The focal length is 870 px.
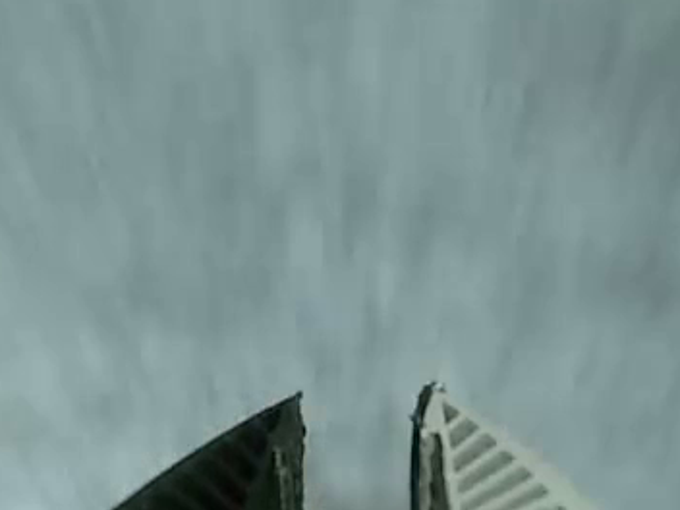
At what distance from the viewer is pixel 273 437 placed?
0.12 metres

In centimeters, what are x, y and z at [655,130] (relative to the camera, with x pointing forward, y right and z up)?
(12.2, 4.3, 1.7)

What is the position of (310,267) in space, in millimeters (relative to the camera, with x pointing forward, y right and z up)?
(127, -4, -2)

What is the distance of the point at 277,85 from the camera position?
12.2cm

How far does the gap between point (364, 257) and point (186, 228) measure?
0.03 m

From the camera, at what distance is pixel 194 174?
0.12m

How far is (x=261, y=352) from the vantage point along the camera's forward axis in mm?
130

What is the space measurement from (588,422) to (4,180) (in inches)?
3.66

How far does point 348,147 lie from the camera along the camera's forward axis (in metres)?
0.12

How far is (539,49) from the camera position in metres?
0.12

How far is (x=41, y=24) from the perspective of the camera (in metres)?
0.12

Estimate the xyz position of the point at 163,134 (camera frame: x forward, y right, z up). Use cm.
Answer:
(12.3, -2.5, 1.7)

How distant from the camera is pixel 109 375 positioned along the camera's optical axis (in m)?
0.13

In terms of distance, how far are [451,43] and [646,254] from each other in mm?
41

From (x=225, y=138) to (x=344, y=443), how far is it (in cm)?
4.9

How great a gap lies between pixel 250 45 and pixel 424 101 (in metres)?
0.03

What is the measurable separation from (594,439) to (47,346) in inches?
3.30

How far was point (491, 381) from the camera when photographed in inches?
5.13
